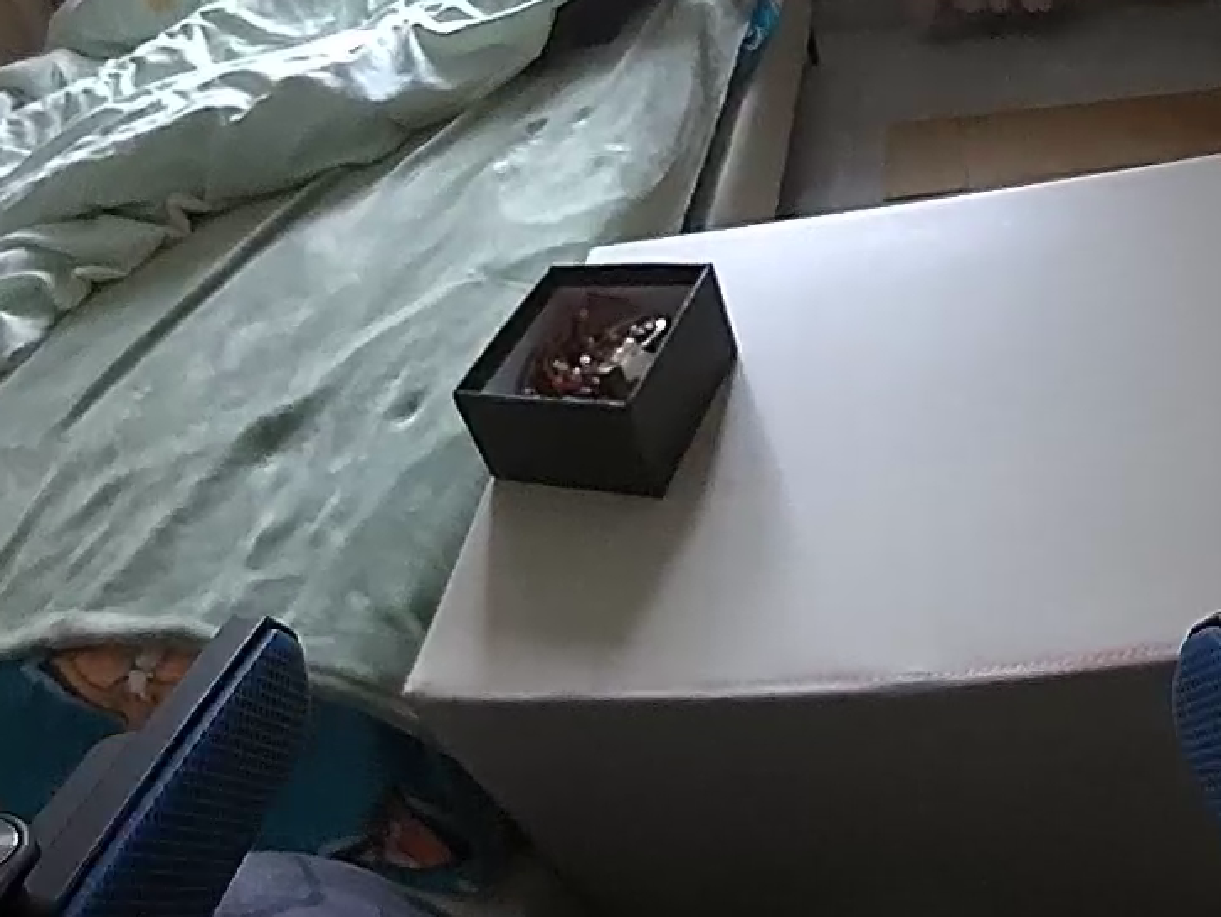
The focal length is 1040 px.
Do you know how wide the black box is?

13.0 cm

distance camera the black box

48.0 cm

